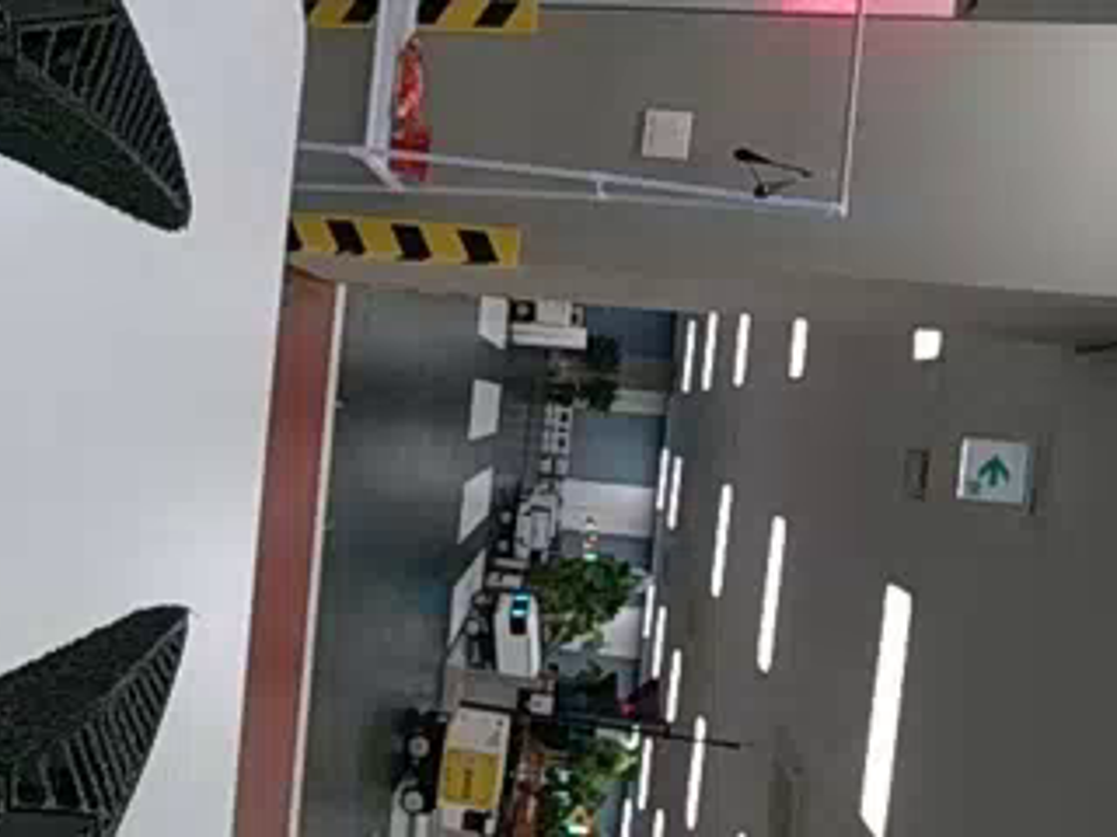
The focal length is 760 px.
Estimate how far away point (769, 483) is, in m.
6.699
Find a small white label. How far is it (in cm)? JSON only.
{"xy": [996, 479], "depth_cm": 273.7}
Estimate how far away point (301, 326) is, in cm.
275.9
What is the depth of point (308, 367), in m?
2.881
